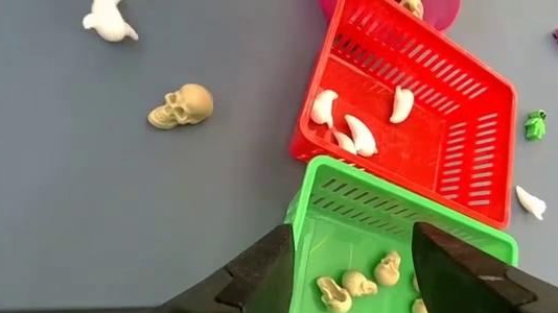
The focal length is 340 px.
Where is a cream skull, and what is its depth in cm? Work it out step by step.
Location: (186, 109)
Endpoints: (150, 124), (210, 94)
Apparent size = √((210 - 150)² + (124 - 94)²) = 67 px
Actual size ≈ 3.6 cm
Depth = focal length × actual size / apparent size = 340 × 3.6 / 67 = 18.3 cm
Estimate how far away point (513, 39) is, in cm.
36.4
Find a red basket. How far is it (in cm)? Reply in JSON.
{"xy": [443, 157], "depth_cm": 27.3}
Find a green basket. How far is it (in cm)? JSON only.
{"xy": [353, 214], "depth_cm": 21.0}
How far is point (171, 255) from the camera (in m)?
0.18
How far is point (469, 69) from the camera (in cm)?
23.9
